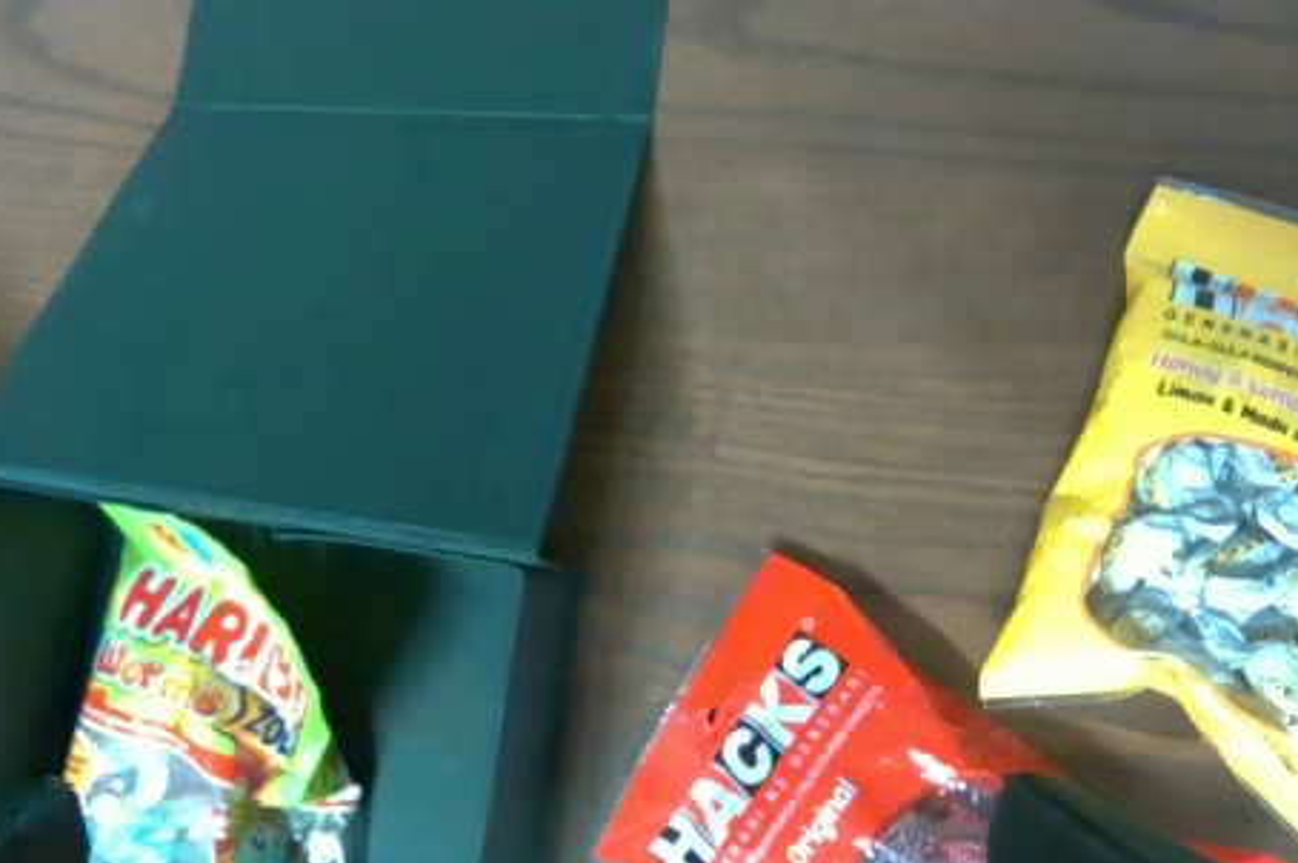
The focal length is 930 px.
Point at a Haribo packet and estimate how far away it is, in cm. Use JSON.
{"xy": [218, 795], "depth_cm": 31.9}
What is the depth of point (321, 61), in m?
0.374
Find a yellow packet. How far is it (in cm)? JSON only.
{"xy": [1227, 587], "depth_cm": 25.6}
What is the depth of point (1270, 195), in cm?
29.1
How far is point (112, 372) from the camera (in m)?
0.316
